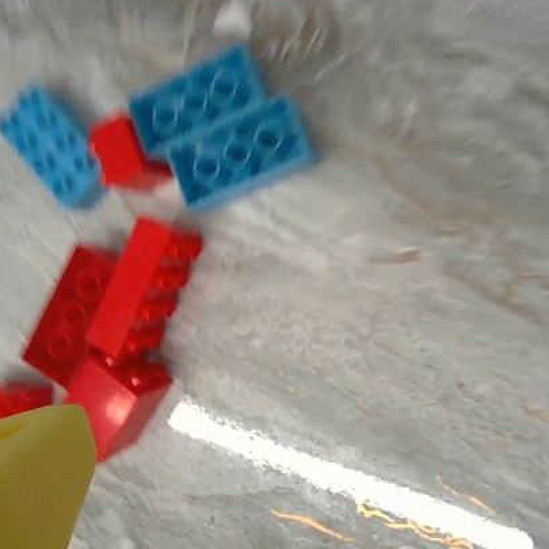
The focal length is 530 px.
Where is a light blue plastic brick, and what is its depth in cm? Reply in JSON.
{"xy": [42, 129], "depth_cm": 26.9}
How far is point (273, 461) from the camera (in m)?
0.252
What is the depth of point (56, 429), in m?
0.083
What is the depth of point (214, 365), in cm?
26.1
